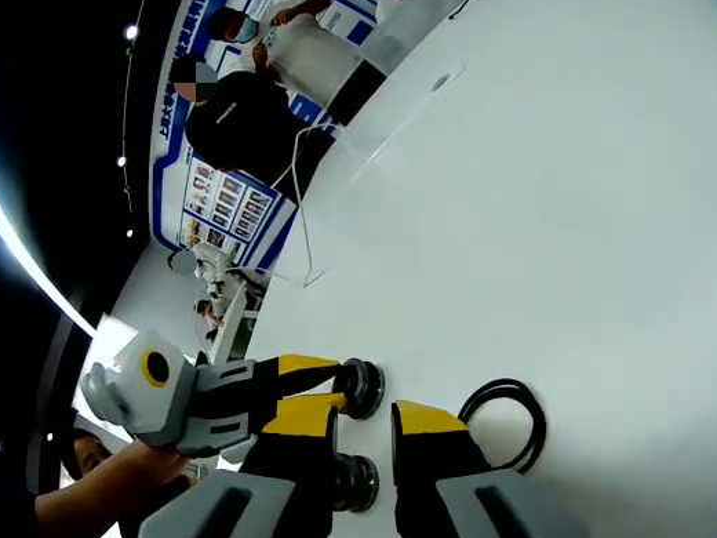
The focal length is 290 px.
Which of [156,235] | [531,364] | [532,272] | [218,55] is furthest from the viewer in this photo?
[156,235]

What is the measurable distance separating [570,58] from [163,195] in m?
3.90

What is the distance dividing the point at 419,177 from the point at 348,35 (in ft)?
6.41

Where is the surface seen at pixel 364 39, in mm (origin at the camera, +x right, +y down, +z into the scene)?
(33, -1568, 1546)

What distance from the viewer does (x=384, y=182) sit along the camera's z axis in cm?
37.6

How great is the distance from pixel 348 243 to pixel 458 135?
0.20 m

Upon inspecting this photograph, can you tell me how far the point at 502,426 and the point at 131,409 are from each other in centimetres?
21.6

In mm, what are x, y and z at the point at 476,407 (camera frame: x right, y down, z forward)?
(55, 65, 118)

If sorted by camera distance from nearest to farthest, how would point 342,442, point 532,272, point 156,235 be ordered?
point 532,272 → point 342,442 → point 156,235

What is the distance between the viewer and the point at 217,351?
1.79 meters

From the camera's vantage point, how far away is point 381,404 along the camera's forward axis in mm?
180

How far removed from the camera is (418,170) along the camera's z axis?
0.30 m

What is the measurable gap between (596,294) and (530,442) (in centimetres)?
6.5

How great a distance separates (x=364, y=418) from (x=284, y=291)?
0.45m

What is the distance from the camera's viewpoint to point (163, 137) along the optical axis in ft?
7.55

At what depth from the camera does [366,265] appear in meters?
0.30

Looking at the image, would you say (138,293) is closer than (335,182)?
No

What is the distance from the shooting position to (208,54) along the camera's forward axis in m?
1.64

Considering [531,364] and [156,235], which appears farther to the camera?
[156,235]

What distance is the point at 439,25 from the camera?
0.65 meters

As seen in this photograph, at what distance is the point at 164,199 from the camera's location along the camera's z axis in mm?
3009

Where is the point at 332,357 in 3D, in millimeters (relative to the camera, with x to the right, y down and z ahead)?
(-25, 86, 274)

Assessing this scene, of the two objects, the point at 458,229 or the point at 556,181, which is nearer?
the point at 556,181
